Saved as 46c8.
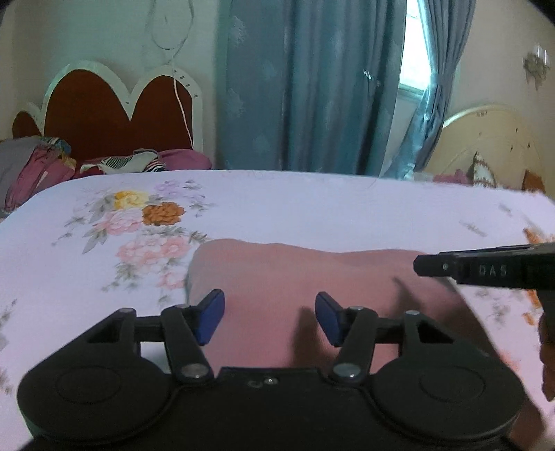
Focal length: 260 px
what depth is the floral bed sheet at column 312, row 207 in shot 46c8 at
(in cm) 41.2 cm
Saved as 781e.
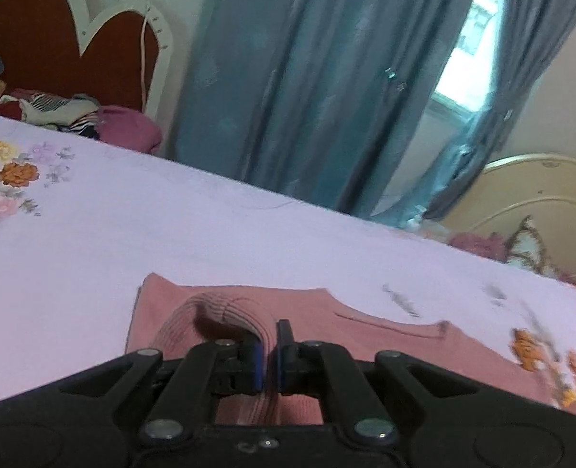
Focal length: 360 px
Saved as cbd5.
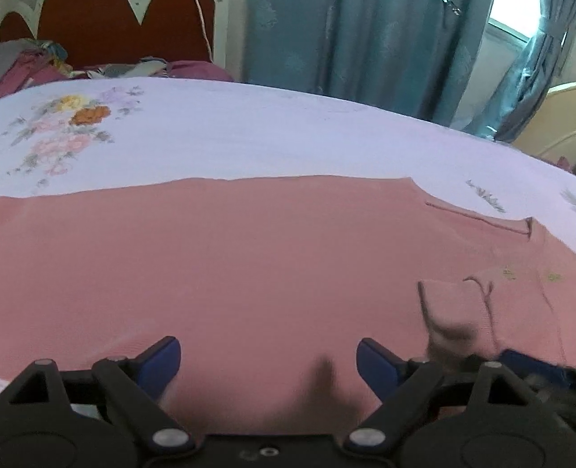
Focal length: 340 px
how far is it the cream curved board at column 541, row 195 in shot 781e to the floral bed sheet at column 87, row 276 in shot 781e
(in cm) 178.1 cm
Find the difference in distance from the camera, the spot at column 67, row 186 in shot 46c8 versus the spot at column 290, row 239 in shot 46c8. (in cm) 7.6 cm
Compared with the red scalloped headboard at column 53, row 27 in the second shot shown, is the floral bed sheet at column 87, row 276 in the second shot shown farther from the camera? no
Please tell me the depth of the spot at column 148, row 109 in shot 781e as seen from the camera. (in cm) 124.5 cm
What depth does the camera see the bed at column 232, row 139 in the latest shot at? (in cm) 35.3 cm
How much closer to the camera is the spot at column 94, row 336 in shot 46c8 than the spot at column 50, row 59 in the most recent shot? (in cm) 95.2 cm
